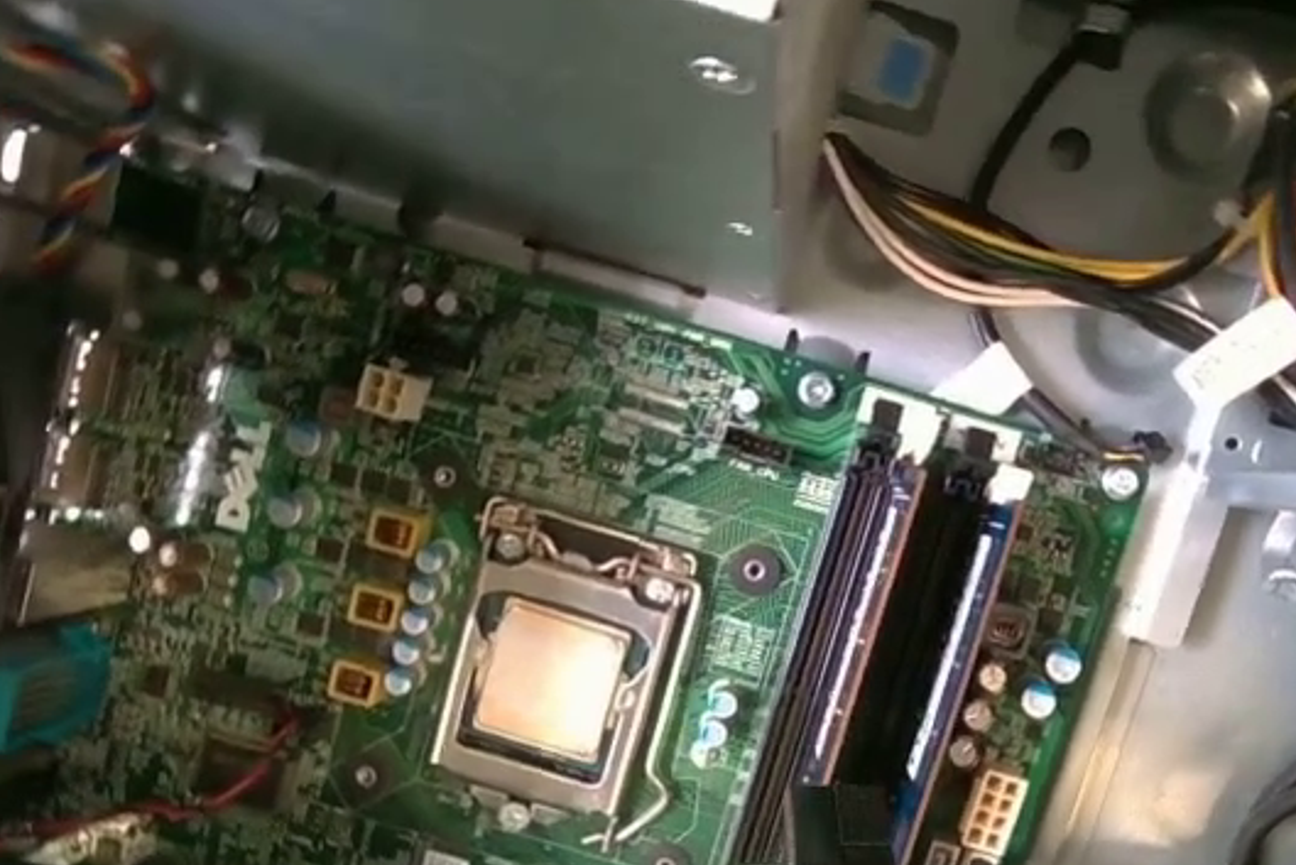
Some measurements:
**Quick check: width of the CPU socket near (x=579, y=621)?
[1] 0.050 metres
[2] 0.026 metres
[3] 0.014 metres
[4] 0.007 metres**
1

